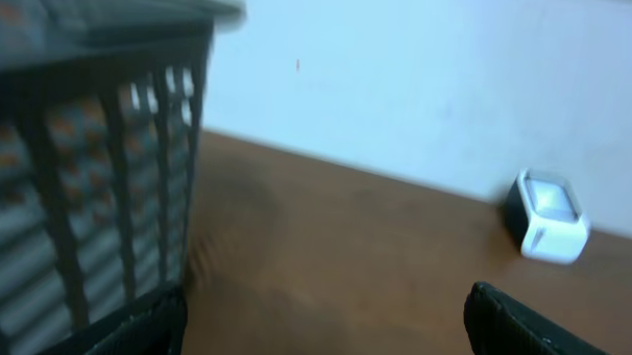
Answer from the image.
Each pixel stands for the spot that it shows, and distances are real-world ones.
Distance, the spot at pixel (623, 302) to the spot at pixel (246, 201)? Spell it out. fifty-four centimetres
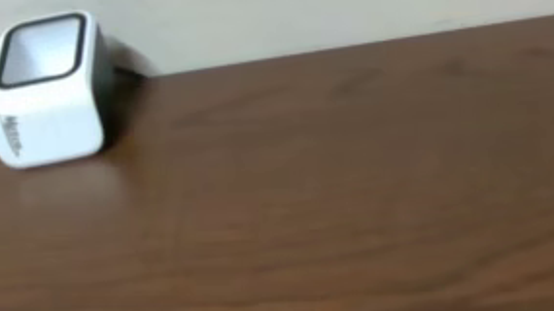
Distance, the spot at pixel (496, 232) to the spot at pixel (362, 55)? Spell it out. twenty-seven centimetres
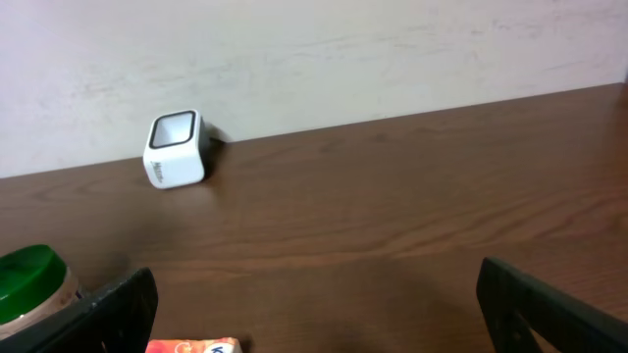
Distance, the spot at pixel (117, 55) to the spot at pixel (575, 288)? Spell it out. sixty-eight centimetres
